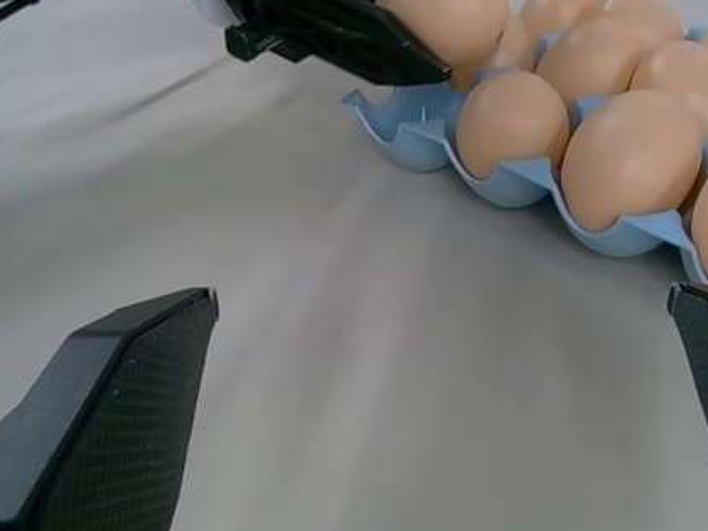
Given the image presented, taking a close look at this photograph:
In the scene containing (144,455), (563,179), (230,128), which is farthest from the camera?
(230,128)

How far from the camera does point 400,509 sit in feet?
0.562

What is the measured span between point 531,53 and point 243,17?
12.4cm

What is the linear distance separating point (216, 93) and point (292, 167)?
9.2 cm

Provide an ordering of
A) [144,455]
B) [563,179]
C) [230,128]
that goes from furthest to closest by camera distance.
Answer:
[230,128], [563,179], [144,455]

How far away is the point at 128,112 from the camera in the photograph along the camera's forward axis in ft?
1.161

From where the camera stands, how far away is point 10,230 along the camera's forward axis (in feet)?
0.937

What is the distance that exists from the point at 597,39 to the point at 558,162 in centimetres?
5.6

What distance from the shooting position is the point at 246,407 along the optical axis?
0.663 ft

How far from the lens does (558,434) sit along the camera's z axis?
0.177 meters

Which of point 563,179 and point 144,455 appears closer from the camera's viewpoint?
point 144,455

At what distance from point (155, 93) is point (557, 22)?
21.2 centimetres

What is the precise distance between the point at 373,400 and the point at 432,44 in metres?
0.137

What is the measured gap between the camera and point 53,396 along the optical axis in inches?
2.72

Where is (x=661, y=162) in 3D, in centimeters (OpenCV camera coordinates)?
(9.8, -3.3, 20.3)

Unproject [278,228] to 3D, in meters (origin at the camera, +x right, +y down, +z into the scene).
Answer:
(-0.029, -0.015, 0.264)

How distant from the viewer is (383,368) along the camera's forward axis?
0.206 meters

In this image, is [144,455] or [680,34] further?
[680,34]

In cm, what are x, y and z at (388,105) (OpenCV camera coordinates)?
(1.5, -6.7, 27.6)

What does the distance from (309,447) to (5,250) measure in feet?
0.534

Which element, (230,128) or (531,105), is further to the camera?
(230,128)

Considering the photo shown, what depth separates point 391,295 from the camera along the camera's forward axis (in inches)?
8.99

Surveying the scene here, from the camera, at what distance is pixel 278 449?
0.189m
